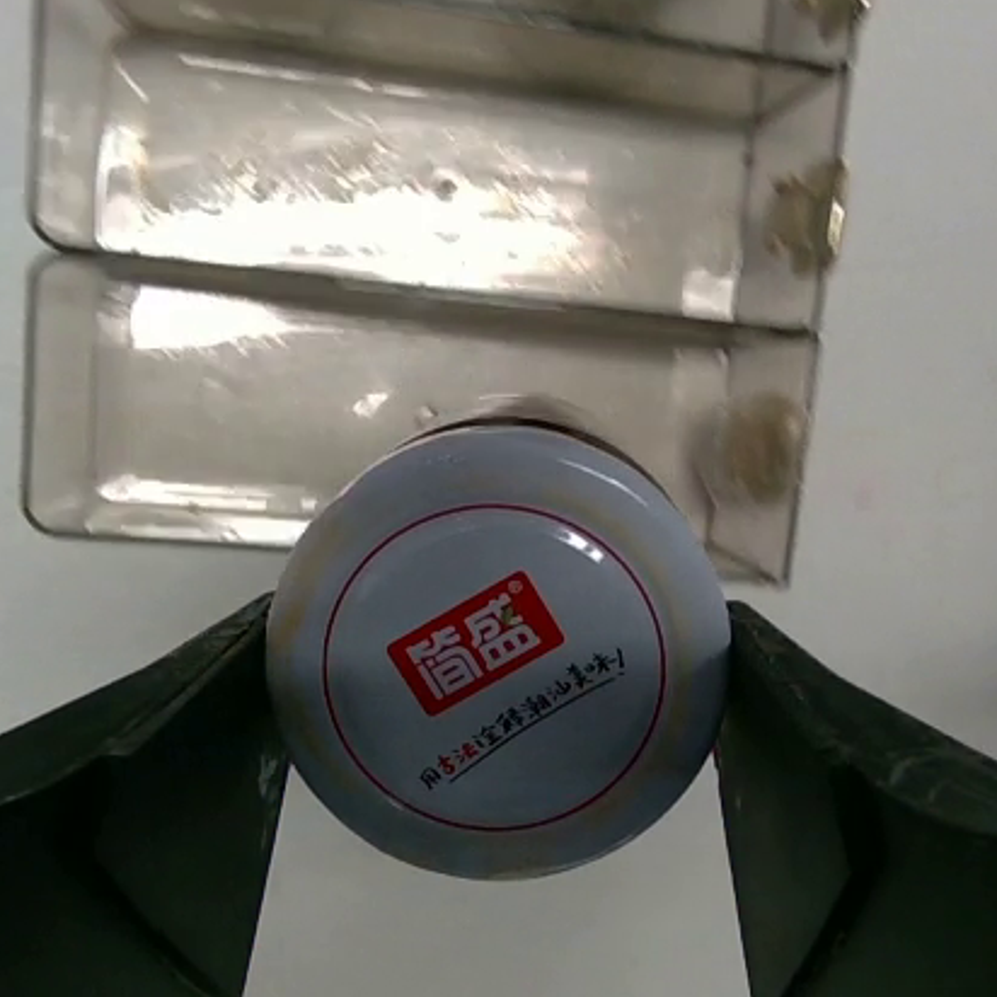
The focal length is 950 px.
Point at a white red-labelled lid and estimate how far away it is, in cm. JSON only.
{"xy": [499, 625], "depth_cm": 12.0}
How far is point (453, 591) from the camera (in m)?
0.119
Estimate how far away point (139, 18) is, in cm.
30.4
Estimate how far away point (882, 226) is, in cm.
35.8
